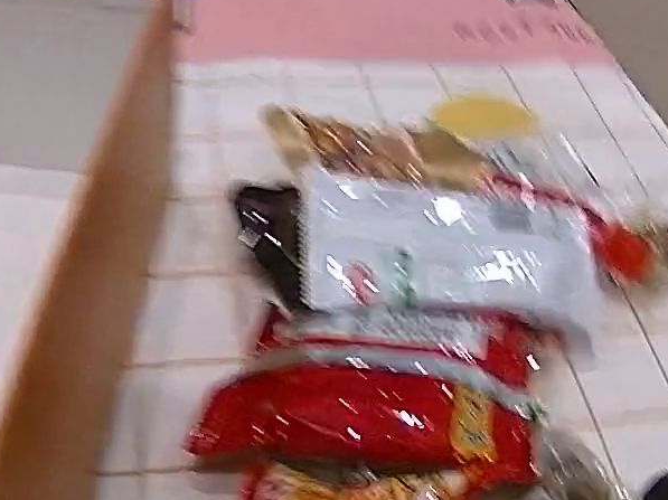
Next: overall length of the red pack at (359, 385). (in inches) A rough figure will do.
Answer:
5
